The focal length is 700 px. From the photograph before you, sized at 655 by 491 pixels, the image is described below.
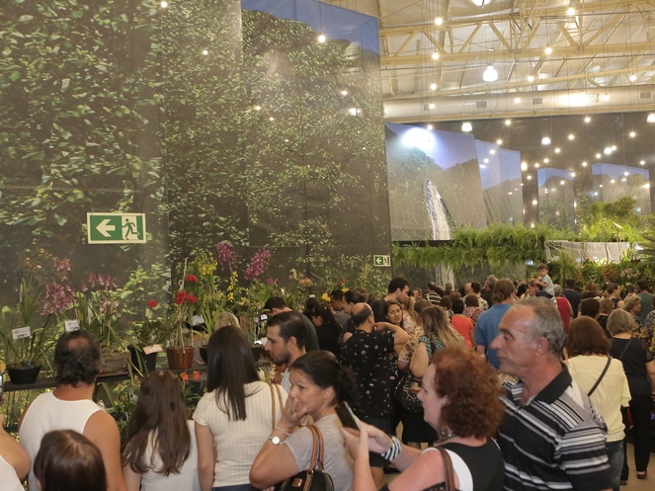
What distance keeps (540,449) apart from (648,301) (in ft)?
23.6

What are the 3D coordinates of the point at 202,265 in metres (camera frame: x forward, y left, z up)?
(5.40, 0.97, -0.15)

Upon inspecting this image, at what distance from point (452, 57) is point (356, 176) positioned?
7.26m

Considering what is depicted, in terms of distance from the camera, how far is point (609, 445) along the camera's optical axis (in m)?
3.59

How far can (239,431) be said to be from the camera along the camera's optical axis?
2682 millimetres

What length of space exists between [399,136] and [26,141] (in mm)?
13750

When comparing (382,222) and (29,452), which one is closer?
(29,452)

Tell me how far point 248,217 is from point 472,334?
3897mm

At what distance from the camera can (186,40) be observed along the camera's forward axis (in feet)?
26.3

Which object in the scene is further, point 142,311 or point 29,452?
point 142,311

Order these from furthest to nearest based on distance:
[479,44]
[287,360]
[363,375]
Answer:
[479,44] → [363,375] → [287,360]

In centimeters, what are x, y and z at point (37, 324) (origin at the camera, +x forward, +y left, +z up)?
(482, 201, -55)

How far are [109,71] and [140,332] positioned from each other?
2085mm

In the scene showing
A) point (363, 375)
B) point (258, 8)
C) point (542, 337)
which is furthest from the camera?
point (258, 8)

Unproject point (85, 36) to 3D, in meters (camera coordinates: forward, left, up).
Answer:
(5.25, 1.81, 1.56)

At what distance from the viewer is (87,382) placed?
259cm

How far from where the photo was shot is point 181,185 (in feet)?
26.2

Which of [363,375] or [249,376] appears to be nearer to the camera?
[249,376]

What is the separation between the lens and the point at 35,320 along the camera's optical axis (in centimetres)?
484

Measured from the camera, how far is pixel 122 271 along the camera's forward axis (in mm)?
5284

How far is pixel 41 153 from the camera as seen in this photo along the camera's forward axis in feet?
16.4

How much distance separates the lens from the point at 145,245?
17.8 feet

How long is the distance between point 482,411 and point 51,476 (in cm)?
114
